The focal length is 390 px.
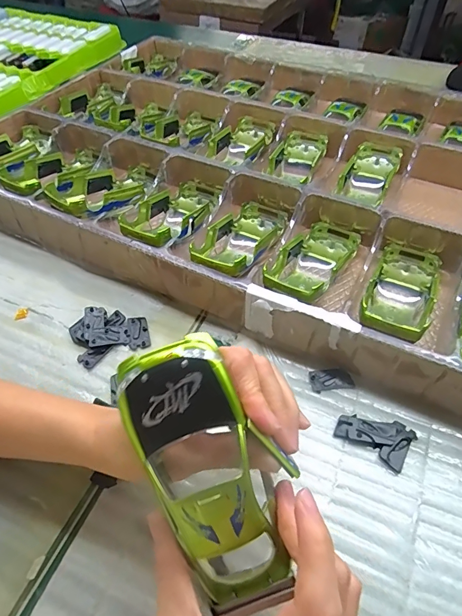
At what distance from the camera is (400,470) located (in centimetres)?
26.8

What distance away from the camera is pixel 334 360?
31.3 cm

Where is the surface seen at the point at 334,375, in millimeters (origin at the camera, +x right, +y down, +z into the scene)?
(84, 55, 315)

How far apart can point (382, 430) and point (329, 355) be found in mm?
66

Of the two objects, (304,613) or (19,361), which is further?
(19,361)

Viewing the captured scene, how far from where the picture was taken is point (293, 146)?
0.507 m

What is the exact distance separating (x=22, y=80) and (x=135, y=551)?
0.725 meters

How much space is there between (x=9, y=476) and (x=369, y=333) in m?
0.275

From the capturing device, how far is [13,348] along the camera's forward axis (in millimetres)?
339

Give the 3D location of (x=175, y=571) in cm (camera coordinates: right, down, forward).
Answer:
(-2.6, 12.2, 17.9)

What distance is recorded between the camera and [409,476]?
0.875ft

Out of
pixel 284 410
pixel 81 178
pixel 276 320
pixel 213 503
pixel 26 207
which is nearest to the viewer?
pixel 213 503

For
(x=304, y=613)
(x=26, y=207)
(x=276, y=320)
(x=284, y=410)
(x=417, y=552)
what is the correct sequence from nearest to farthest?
(x=304, y=613) → (x=284, y=410) → (x=417, y=552) → (x=276, y=320) → (x=26, y=207)

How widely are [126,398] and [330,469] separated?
168mm

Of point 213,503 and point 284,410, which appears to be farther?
point 284,410

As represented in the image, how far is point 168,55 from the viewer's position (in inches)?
27.55

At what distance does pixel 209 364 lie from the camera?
0.172m

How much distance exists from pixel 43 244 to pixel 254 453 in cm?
34.2

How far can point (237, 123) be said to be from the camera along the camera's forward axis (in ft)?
1.718

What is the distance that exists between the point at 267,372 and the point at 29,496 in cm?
19.6

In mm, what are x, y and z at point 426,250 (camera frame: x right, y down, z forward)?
(190, -56, 378)

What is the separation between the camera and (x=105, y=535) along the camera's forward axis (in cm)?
24.9

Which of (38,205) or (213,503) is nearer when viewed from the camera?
(213,503)
